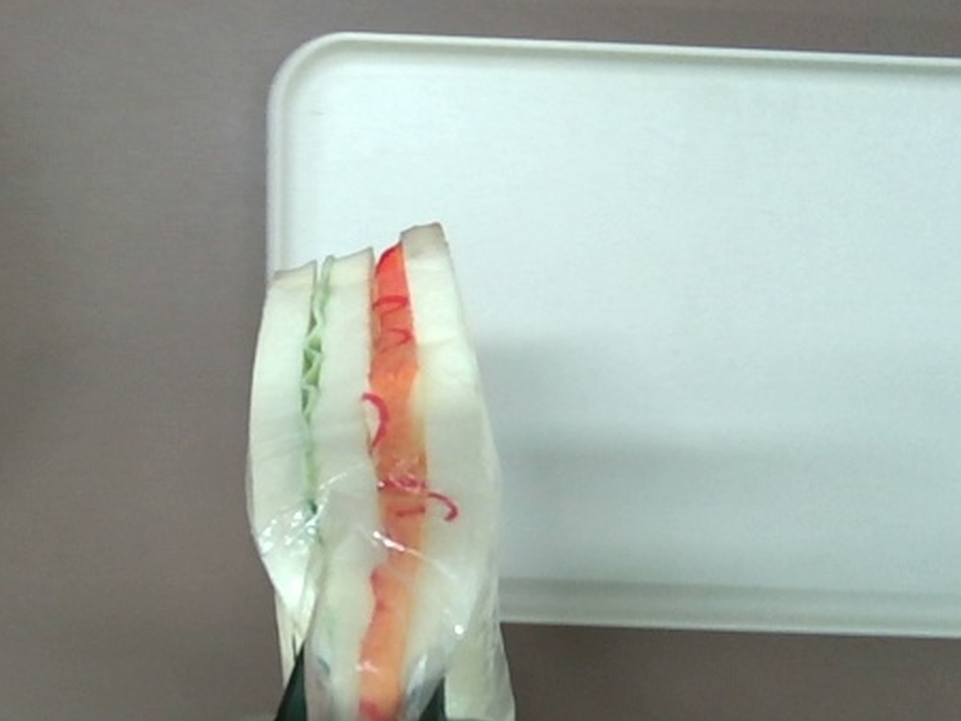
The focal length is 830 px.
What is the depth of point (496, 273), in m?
0.38
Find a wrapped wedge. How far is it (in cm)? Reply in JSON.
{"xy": [373, 473], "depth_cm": 14.2}
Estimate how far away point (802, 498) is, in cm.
39.7
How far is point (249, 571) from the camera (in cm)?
40.9
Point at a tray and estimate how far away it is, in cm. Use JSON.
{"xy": [772, 322], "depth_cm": 38.2}
